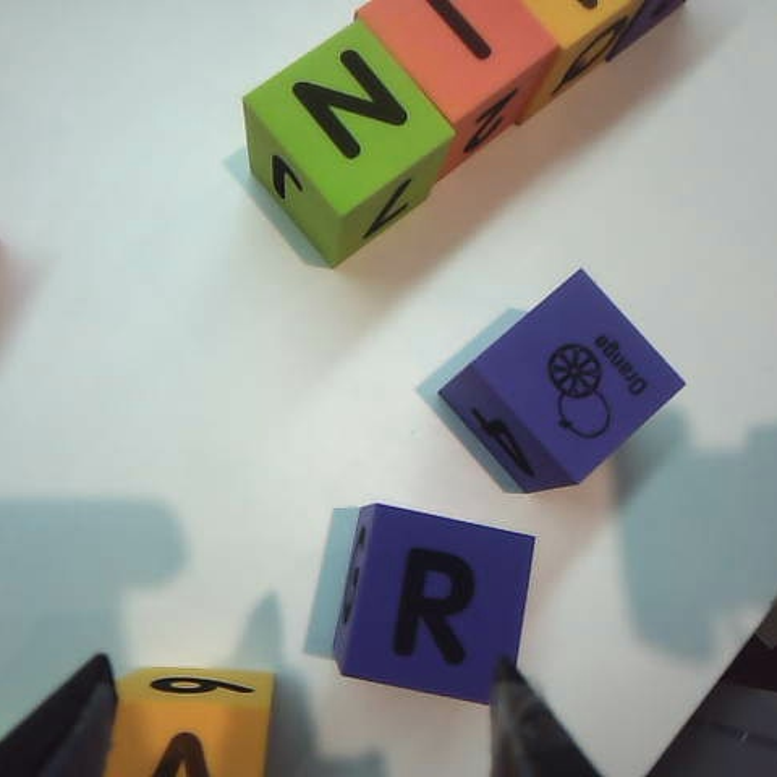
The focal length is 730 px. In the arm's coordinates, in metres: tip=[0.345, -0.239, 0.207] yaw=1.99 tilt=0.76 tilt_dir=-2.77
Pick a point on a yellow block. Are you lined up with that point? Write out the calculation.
Yellow block: at (190, 730)
Going straight down, the gripper lands at: (319, 617)
Offset right in the picture ≈ -0.034 m
Offset up in the picture ≈ -0.027 m
Picture right, in the arm's axes = (cos(yaw), sin(yaw)) = (cos(1.99), sin(1.99)) = (-0.407, 0.913)
Picture up, in the arm's axes = (-sin(yaw), cos(yaw)) = (-0.913, -0.407)
Move = offset right × picture right + offset up × picture up = -0.034 × (-0.407, 0.913) + (-0.027) × (-0.913, -0.407) = (0.038, -0.020) m
Goal = tip + move = (0.345, -0.239) + (0.038, -0.020) = (0.383, -0.259) m
Length of the move = √(0.038² + (-0.020)²) = 0.043 m
Lined up (within 0.02 m)? 0.043 ≥ 0.02, so no
